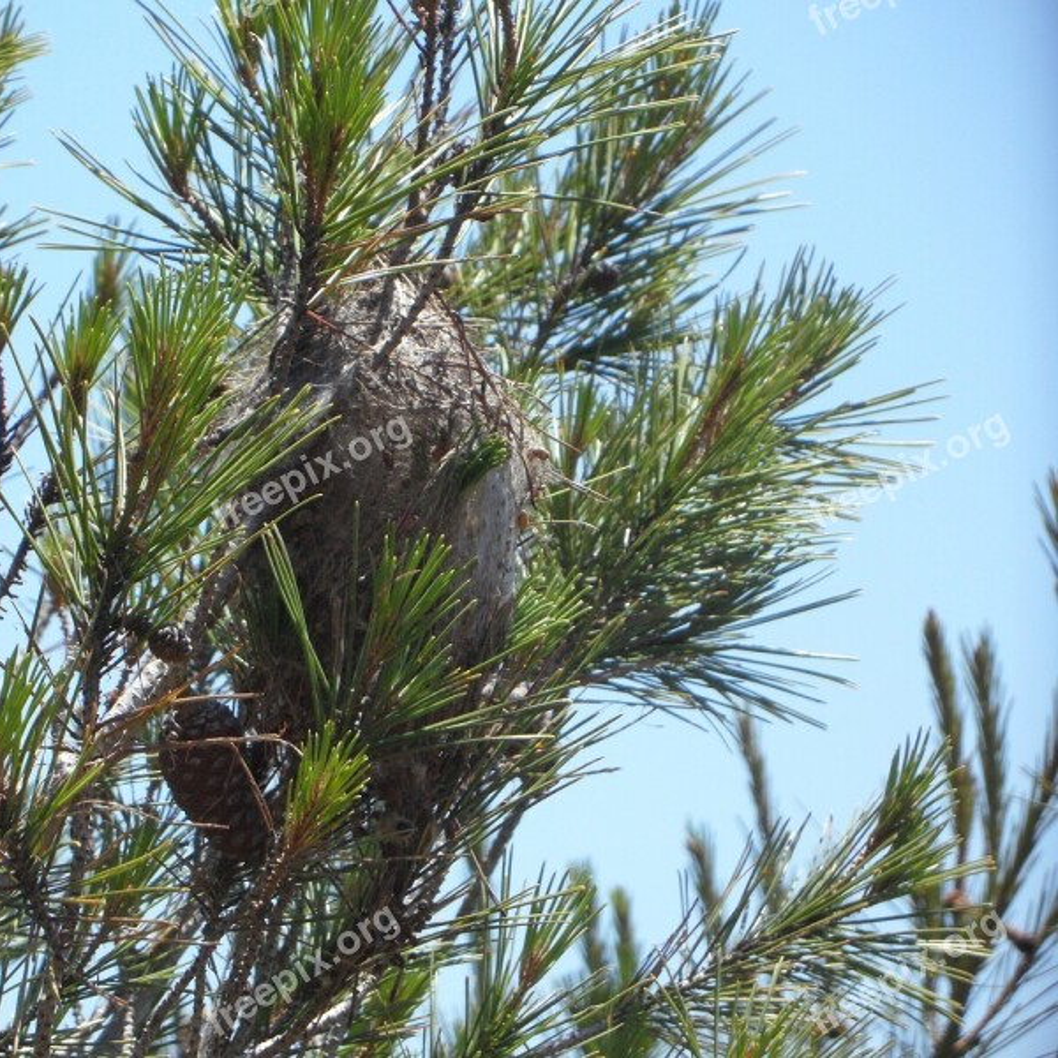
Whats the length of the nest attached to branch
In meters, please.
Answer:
Probably 0.261 m.
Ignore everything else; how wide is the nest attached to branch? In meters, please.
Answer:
About 0.121 m, judging by the image.
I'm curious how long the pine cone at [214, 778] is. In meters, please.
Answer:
About 0.067 m, I think.
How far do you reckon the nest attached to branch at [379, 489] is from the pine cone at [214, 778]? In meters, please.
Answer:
roughly 0.171 m
